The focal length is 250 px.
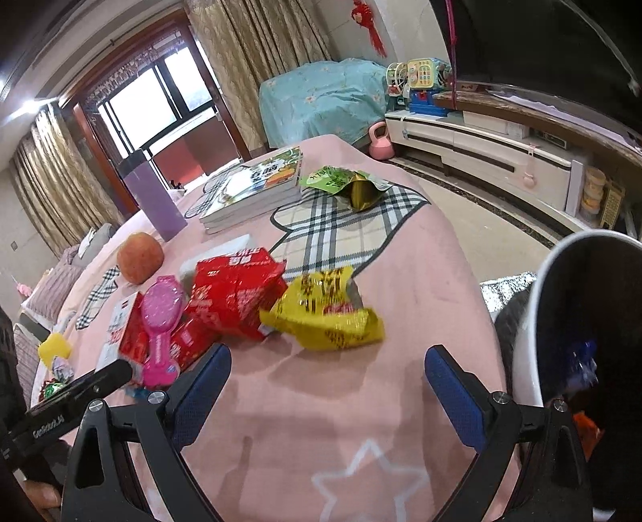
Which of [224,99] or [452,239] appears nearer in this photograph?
[452,239]

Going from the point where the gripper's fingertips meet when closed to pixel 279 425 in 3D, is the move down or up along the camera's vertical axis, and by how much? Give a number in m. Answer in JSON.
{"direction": "down", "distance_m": 0.054}

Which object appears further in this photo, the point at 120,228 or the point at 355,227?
the point at 120,228

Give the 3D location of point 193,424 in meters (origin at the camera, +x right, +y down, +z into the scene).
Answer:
(-0.048, 0.054, 0.068)

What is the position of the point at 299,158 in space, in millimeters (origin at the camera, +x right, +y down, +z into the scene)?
(-45, -196, 379)

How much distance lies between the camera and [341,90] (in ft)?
4.140

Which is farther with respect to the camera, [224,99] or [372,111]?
[224,99]

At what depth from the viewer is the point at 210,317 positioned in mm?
153

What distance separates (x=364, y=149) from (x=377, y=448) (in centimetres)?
169.0

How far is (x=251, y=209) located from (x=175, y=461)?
1.066ft

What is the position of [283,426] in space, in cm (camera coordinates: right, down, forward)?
(-2.5, 9.0, 12.7)

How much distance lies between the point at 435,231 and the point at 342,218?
97 mm

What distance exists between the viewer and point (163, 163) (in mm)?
2874

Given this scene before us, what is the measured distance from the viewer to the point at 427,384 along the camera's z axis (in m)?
0.115

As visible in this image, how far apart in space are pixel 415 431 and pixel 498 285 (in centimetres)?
45.5

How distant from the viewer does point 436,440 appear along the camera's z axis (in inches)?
3.67

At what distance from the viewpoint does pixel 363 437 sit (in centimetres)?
11.0

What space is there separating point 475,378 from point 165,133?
13.785ft

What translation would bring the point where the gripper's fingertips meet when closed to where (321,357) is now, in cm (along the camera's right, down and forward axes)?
(-0.4, 1.6, 2.4)

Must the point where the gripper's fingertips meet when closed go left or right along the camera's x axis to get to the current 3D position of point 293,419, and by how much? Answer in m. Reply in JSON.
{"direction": "left", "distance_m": 0.021}

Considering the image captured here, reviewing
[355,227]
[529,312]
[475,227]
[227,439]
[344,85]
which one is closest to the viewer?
[529,312]

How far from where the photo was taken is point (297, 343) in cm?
16.7

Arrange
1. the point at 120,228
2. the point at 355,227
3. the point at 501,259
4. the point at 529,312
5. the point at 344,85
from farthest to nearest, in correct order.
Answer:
the point at 120,228 > the point at 344,85 > the point at 501,259 > the point at 355,227 > the point at 529,312

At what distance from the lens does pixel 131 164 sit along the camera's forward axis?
0.314 m

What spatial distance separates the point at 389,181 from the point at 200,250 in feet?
0.891

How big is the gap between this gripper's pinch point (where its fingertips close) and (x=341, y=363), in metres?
0.025

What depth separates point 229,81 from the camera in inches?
61.53
